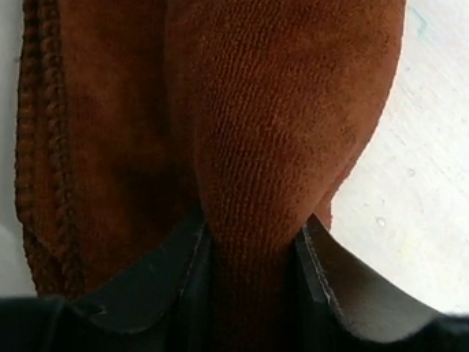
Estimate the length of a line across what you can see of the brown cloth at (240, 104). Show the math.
Real size ≈ 9.9 cm
Endpoints: (20, 103), (382, 105)
Size in the image = √((382 - 20)² + (105 - 103)²) = 362 px
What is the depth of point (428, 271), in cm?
21.6
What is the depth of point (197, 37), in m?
0.128
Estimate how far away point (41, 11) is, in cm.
15.1
